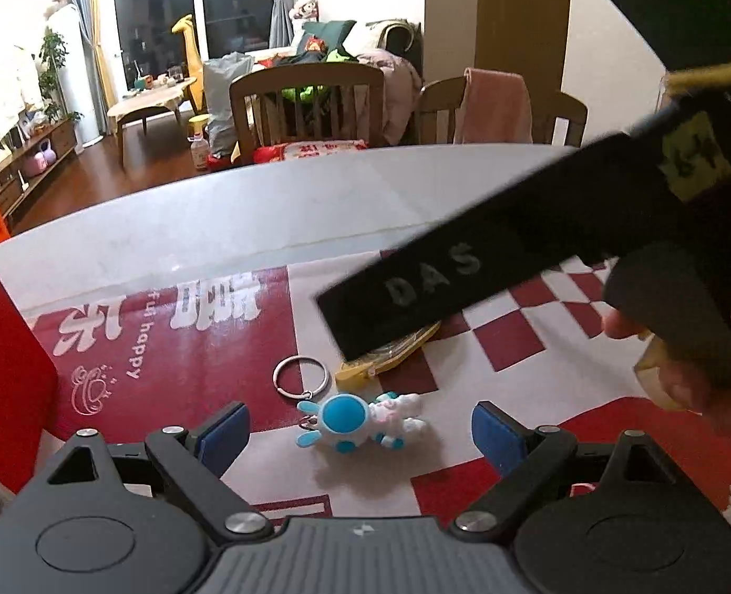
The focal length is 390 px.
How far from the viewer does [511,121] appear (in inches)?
31.64

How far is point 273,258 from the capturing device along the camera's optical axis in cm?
28.0

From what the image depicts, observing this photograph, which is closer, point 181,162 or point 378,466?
point 378,466

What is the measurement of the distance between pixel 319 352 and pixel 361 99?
1550mm

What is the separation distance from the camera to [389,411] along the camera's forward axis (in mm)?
166

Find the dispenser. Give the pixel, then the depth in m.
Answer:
[387, 360], 0.197 m

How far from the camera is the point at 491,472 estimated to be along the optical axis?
155mm

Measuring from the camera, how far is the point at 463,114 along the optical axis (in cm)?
79.0

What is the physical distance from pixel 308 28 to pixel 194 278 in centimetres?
392.0

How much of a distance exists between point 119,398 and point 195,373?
50mm

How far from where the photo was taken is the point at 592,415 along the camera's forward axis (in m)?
0.167

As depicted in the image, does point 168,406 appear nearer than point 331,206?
Yes

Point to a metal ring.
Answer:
(300, 376)

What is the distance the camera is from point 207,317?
0.765 feet

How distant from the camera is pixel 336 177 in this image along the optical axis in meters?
0.384

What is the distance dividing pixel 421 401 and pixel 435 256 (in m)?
0.117

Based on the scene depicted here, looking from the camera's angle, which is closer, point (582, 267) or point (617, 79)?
point (582, 267)

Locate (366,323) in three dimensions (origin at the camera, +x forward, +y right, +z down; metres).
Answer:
(0.086, 0.000, 0.006)

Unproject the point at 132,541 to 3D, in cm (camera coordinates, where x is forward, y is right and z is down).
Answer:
(4.4, -3.6, 3.7)
